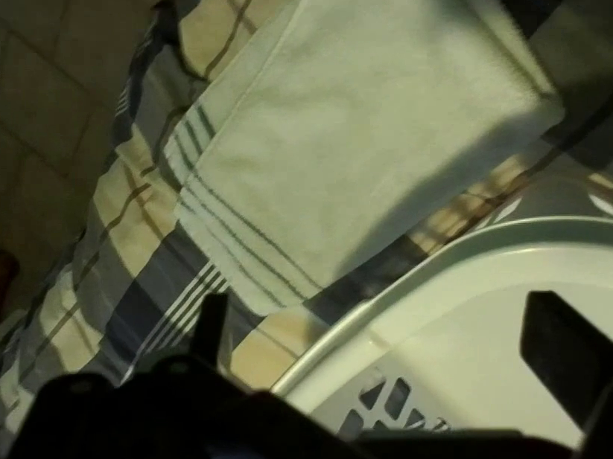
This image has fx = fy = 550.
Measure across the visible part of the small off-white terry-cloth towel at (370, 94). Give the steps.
Physical span ≈ 38.8 cm
Endpoints: (184, 228), (499, 2)
Apparent span = √((499 - 184)² + (228 - 2)²) = 388 px
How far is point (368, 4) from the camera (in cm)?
44.5
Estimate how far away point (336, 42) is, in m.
0.467
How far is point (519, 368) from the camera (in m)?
0.566
